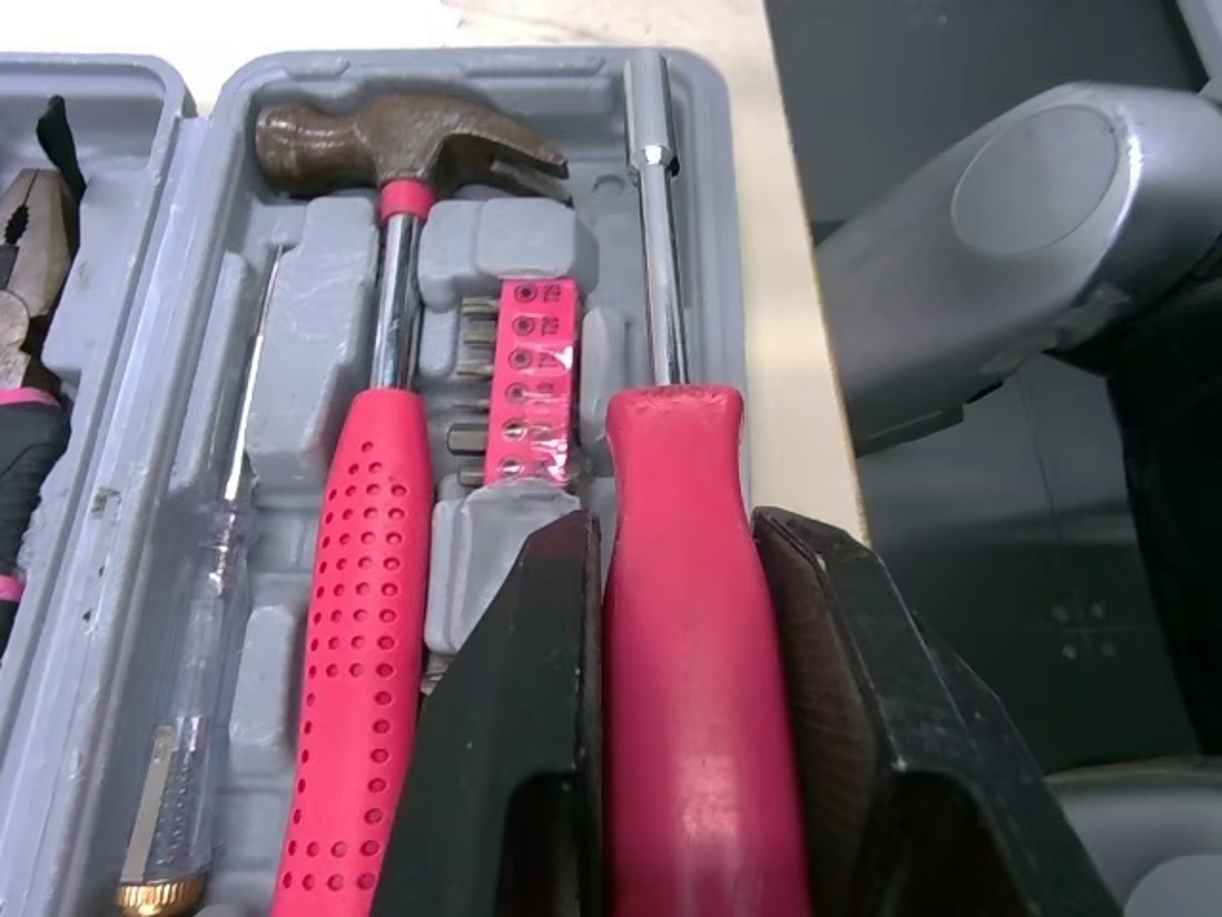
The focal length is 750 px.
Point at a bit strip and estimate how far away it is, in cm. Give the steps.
Pixel: (537, 375)
Edge pixels: (493, 377), (575, 383)
Apparent size = sqrt((575 - 493)**2 + (383 - 377)**2) = 82 px
Physical size ~ 1.6 cm
Distance = focal length * physical size / apparent size = 750 * 1.6 / 82 = 14.6 cm
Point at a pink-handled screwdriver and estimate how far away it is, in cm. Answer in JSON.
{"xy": [695, 669], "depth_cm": 7.1}
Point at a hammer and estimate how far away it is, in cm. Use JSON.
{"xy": [382, 146], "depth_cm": 16.7}
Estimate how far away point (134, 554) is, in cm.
13.1
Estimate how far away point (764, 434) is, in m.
0.163
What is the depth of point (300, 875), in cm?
11.5
